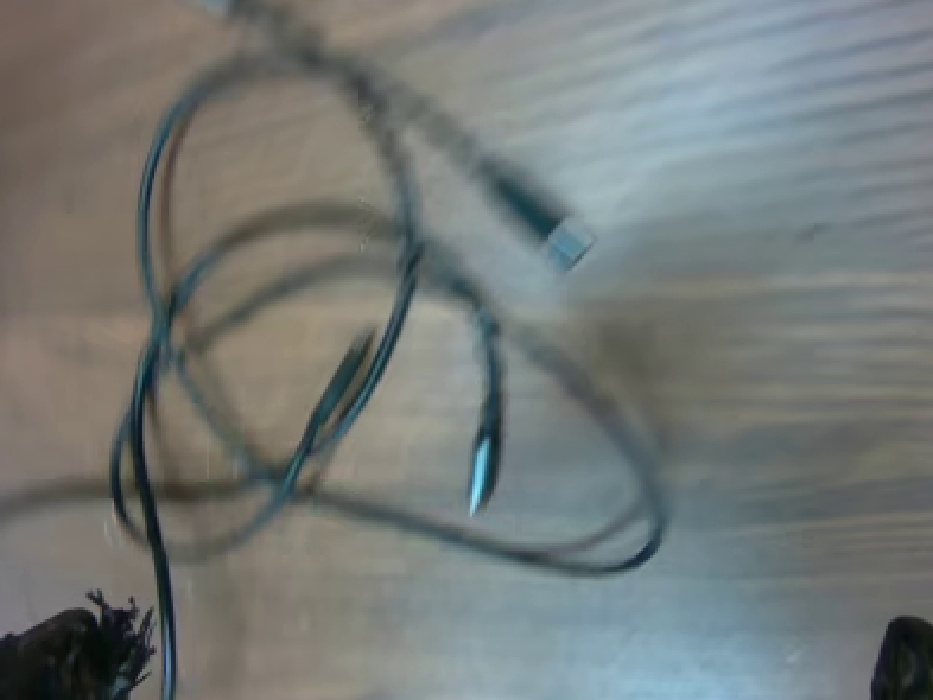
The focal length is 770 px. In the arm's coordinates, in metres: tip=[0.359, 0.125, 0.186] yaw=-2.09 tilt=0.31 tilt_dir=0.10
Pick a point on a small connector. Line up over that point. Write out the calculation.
Small connector: at (535, 207)
Going straight down, the gripper lands at: (604, 376)
Error right in the image ≈ -0.026 m
Error up in the image ≈ 0.060 m
Image right, in the arm's axes = (cos(yaw), sin(yaw)) = (cos(-2.09), sin(-2.09)) = (-0.496, -0.868)
Image up, in the arm's axes = (-sin(yaw), cos(yaw)) = (0.868, -0.496)
Move = error right * image right + error up * image up = -0.026 * (-0.496, -0.868) + 0.060 * (0.868, -0.496) = (0.065, -0.007) m
New position = tip + move = (0.359, 0.125) + (0.065, -0.007) = (0.424, 0.118) m
Length of the move = sqrt(0.065^2 + (-0.007)^2) = 0.065 m
Already lined up (within 0.02 m)? 0.065 >= 0.02, so no
